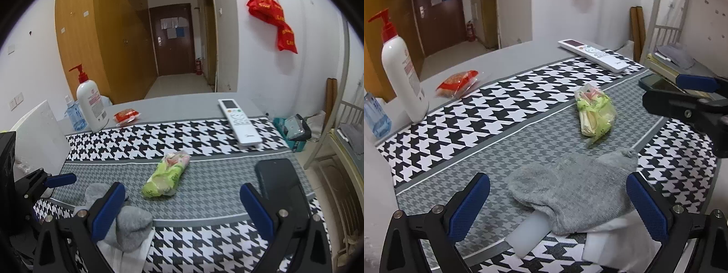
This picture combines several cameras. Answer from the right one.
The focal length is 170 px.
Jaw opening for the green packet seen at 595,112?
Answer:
4.5 cm
